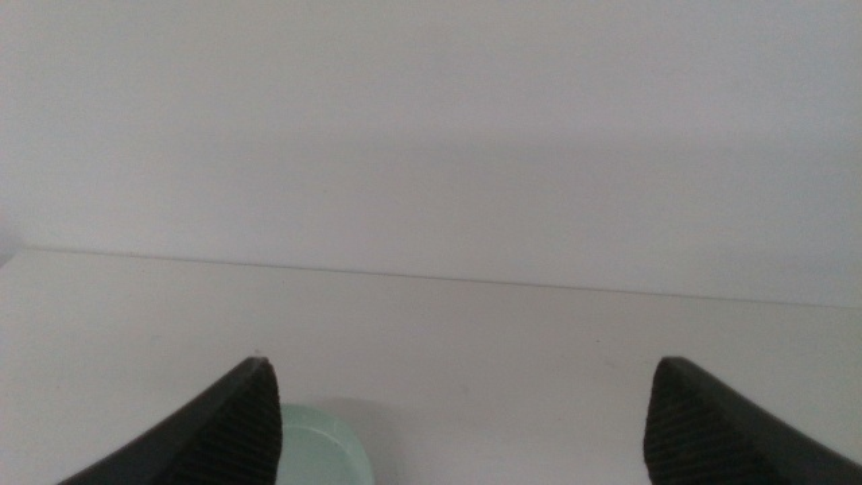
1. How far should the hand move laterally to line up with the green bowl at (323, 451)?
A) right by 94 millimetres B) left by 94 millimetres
B
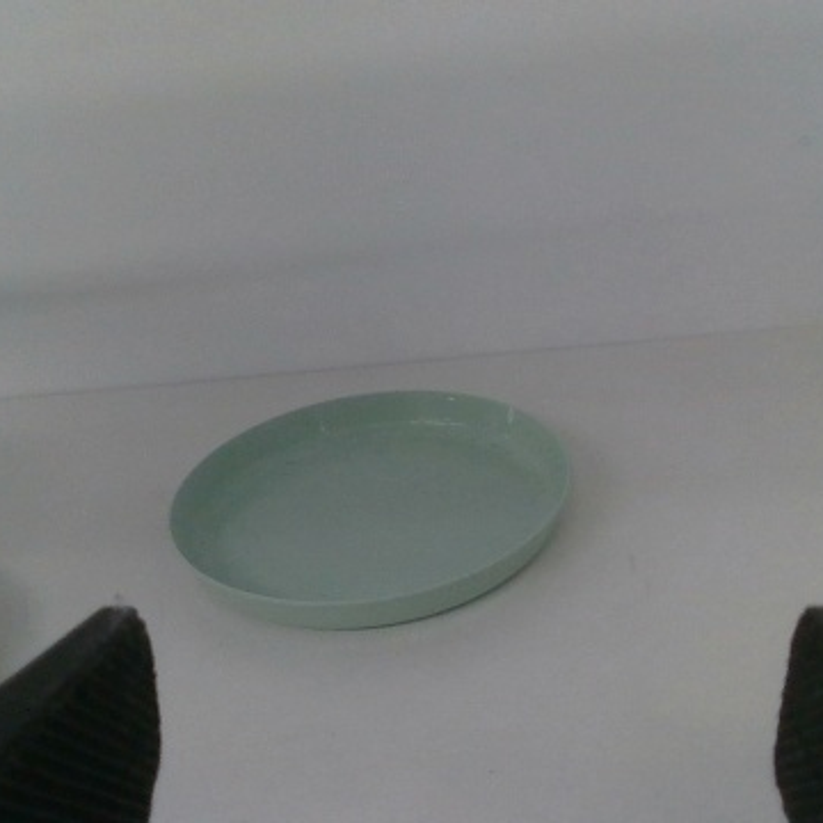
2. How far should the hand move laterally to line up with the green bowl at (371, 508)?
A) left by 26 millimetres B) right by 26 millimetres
A
